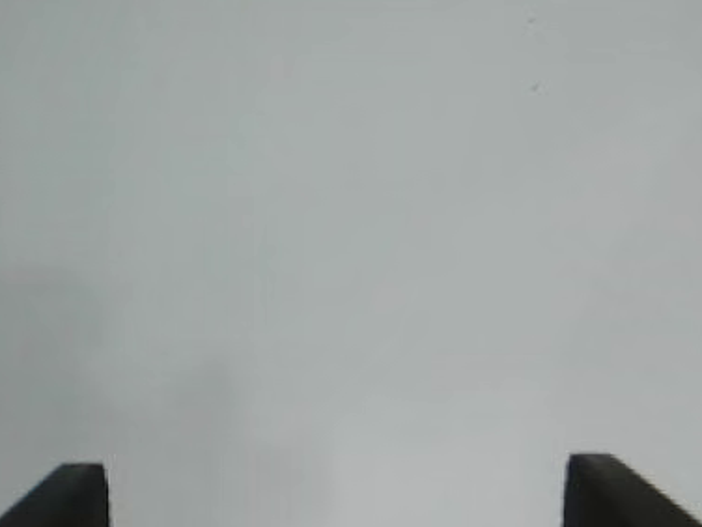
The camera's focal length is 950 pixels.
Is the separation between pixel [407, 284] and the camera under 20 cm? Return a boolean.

false

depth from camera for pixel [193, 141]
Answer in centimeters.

approx. 48.4 cm

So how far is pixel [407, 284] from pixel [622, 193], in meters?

approx. 0.112 m

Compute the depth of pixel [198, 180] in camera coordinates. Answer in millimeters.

approx. 466 mm

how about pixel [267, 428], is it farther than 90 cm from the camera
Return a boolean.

false

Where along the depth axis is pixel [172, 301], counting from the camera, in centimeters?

approx. 42.2 cm

